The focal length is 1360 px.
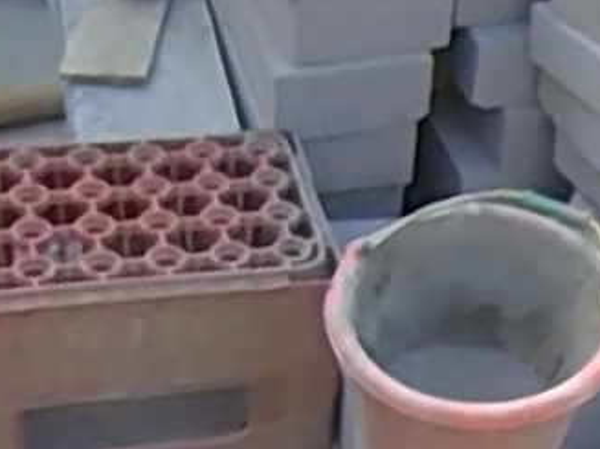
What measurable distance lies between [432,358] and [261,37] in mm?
434

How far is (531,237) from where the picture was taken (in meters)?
1.390

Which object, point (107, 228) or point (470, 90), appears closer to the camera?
point (107, 228)

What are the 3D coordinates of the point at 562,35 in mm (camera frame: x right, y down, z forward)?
(318, -230, 1632)

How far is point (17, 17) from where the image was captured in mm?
2904

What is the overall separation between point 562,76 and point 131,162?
53.7cm

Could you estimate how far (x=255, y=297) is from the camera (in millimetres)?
1435

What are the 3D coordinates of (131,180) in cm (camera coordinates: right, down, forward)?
(-19.1, -5.0, 156.6)

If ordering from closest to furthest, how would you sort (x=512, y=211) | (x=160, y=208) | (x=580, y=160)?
(x=512, y=211)
(x=160, y=208)
(x=580, y=160)

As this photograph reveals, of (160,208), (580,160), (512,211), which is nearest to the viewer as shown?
(512,211)

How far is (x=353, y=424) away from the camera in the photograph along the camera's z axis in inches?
55.86

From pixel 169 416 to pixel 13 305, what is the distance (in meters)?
0.238

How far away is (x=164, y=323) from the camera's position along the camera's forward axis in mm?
1435

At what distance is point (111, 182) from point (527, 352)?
1.663 feet

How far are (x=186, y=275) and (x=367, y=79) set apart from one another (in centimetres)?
40.4

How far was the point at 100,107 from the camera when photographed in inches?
69.87

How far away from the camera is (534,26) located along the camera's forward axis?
1.677 metres

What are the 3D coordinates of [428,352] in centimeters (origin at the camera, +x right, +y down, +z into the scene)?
(14.3, 14.3, 150.7)

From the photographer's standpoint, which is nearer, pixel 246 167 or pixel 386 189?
pixel 246 167

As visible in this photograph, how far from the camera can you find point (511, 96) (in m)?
1.785

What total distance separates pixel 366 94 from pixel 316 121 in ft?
0.235

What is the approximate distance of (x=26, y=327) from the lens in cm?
141.5

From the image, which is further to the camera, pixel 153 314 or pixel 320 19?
pixel 320 19
